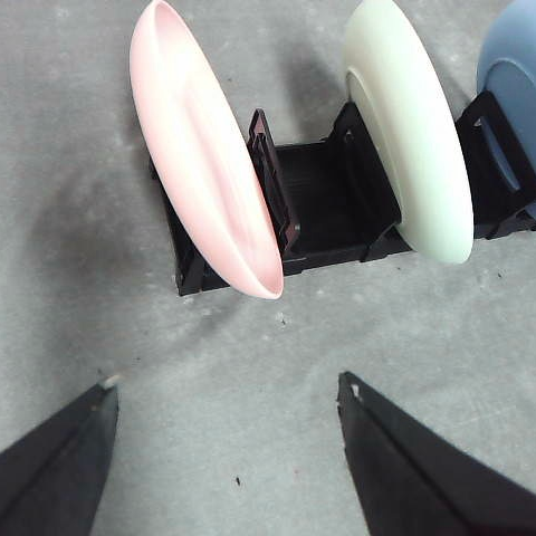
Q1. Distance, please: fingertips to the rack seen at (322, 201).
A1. 34.5 cm

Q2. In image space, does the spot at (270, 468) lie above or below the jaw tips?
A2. below

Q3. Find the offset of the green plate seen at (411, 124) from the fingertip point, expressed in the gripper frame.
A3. 10.3 cm right, 4.6 cm up, 19.7 cm forward

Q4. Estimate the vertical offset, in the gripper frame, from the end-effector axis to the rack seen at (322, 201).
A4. 3.0 cm down

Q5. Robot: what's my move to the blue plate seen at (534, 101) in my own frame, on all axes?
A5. 22.6 cm right, 5.5 cm up, 29.5 cm forward

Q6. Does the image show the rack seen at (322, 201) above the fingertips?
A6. yes

